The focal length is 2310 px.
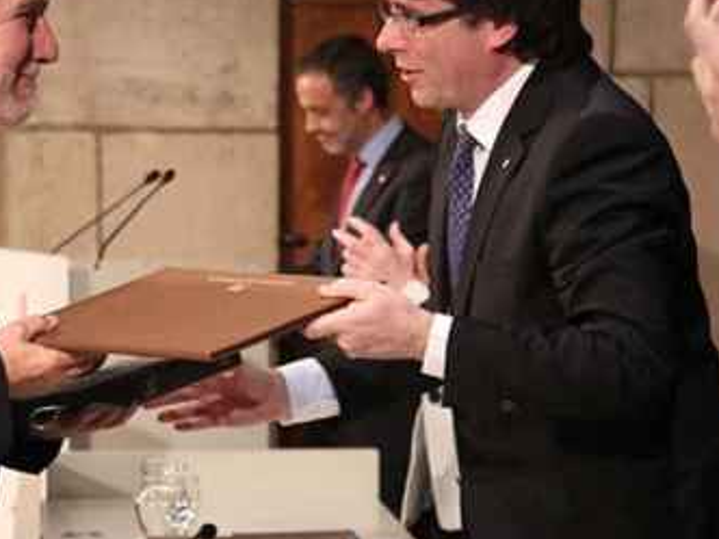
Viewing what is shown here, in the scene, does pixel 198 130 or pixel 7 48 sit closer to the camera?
pixel 7 48

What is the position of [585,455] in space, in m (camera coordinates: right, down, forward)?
(0.27, 0.22, 2.74)

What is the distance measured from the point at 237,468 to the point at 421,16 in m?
1.54

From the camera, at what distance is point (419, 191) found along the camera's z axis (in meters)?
5.85

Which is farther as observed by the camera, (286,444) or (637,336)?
(286,444)

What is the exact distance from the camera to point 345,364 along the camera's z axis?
350 cm

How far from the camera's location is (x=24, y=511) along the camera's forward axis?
13.3 feet

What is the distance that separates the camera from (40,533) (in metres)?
3.86

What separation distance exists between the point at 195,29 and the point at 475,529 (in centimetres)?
393

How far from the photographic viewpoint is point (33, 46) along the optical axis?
2761 mm

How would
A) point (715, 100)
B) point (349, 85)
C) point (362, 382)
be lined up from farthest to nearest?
point (349, 85) → point (362, 382) → point (715, 100)

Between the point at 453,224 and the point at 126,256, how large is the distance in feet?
11.6

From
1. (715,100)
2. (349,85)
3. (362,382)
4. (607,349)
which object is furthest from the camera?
(349,85)

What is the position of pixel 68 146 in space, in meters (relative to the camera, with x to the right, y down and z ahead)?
(-0.81, -0.34, 6.47)

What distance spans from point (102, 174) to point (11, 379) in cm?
395

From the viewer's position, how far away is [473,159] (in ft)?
9.95

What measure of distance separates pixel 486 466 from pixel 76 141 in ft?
12.6

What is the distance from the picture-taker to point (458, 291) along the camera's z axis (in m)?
2.93

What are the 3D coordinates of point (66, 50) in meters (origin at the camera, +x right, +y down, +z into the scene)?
(-0.81, -0.61, 6.45)

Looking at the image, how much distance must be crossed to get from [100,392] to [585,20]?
3.93 m

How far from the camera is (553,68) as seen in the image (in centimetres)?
290

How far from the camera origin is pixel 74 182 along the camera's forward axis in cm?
647
